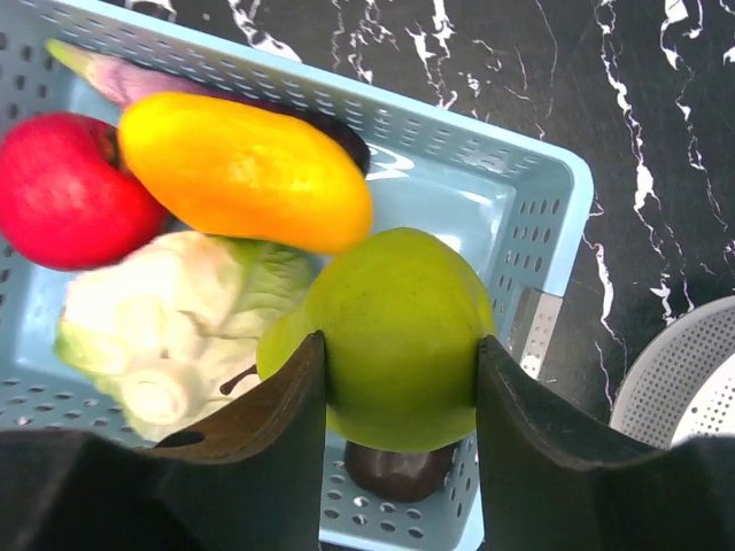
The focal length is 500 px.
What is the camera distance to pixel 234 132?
21.1cm

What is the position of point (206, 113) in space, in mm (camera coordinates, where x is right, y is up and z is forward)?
(-67, 68, 215)

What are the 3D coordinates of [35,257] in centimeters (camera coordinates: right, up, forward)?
(-15.5, 0.8, 24.6)

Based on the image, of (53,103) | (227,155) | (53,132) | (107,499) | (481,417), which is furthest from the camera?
(53,103)

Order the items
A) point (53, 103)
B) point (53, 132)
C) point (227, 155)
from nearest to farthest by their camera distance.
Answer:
point (227, 155) → point (53, 132) → point (53, 103)

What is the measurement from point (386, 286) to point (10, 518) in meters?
0.108

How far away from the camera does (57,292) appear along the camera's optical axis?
12.30 inches

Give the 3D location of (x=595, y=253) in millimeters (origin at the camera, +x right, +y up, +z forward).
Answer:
(146, 14, 305)

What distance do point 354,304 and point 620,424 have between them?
0.262m

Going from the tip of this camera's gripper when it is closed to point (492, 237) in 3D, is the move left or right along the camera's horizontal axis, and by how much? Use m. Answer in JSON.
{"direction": "right", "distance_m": 0.066}

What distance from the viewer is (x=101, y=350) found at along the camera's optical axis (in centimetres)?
23.7

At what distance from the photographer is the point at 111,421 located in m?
0.287

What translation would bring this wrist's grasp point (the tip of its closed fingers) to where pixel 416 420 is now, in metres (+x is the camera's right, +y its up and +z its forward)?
(0.002, -0.019, -0.013)

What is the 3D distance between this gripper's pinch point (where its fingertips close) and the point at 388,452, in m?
0.133

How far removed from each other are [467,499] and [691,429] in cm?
12.6

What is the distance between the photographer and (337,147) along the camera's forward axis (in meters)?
0.227

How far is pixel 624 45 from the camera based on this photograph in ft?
0.959

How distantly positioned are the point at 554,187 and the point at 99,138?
0.720ft

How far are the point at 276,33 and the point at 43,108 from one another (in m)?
0.132

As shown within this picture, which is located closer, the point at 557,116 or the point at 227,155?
the point at 227,155

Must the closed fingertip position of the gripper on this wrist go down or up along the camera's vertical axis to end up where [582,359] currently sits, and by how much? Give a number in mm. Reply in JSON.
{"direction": "down", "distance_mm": 35}

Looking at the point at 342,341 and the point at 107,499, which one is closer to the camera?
the point at 107,499

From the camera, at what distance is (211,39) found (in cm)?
21.8

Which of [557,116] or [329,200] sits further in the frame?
[557,116]

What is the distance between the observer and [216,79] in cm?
25.6

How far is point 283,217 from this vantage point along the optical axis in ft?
0.732

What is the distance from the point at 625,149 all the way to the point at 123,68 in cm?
29.0
